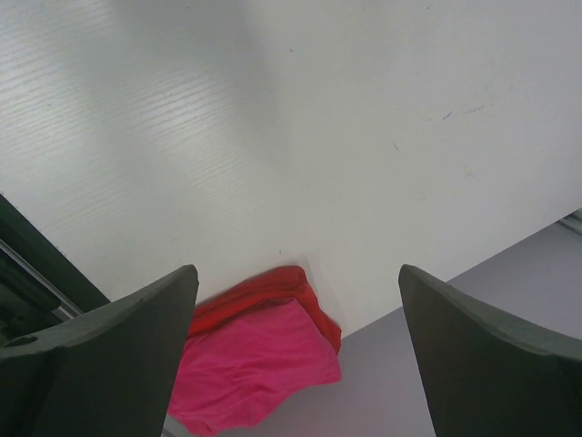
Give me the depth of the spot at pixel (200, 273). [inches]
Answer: Roughly 15.2 in.
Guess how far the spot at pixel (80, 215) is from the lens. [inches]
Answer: Roughly 11.9 in.
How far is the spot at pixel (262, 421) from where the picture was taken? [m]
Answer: Roughly 0.541 m.
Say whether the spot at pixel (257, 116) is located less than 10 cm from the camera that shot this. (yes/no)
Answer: No.
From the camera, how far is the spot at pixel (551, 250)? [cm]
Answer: Roughly 61.9 cm.
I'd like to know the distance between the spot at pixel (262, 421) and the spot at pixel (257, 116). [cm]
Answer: Roughly 45.9 cm.
